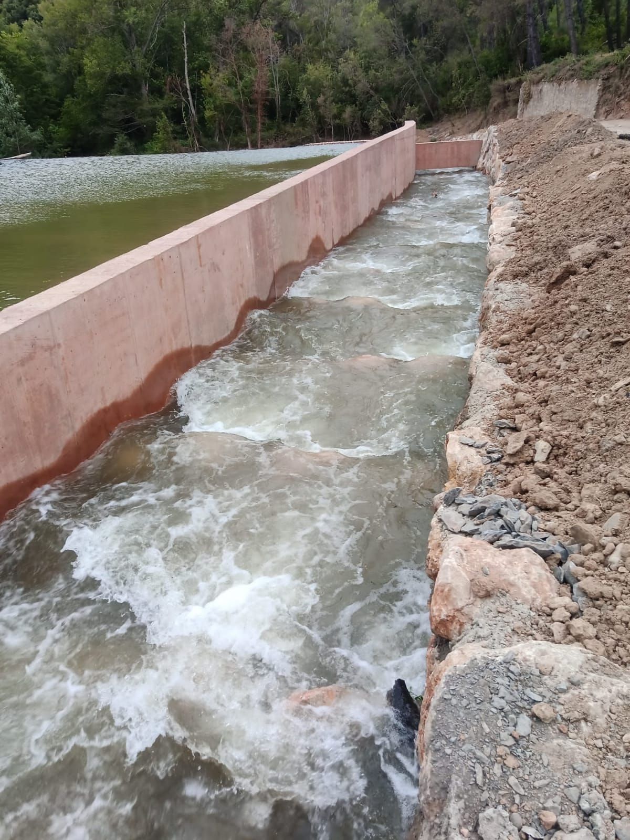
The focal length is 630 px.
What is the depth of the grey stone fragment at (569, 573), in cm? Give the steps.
Opposite edges: (568, 559), (572, 588)
Physical size ~ 13.2 cm
Size in the image = sqrt((572 - 568)**2 + (588 - 559)**2) = 29 px
Depth = focal length * physical size / size in the image = 630 * 13.2 / 29 = 286.8 cm
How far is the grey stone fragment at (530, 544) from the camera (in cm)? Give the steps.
Opposite edges: (499, 539), (556, 554)
Physical size ~ 29.2 cm
Size in the image = sqrt((556 - 499)**2 + (554 - 539)**2) = 59 px
Depth = focal length * physical size / size in the image = 630 * 29.2 / 59 = 311.8 cm
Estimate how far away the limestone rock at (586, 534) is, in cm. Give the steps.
Opposite edges: (569, 534), (599, 534)
Physical size ~ 14.7 cm
Size in the image = 599 - 569 = 30 px
Depth = focal length * physical size / size in the image = 630 * 14.7 / 30 = 308.7 cm
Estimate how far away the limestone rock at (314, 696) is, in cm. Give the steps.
Opposite edges: (290, 701), (345, 692)
Physical size ~ 28.6 cm
Size in the image = sqrt((345 - 290)**2 + (701 - 692)**2) = 56 px
Depth = focal length * physical size / size in the image = 630 * 28.6 / 56 = 321.8 cm
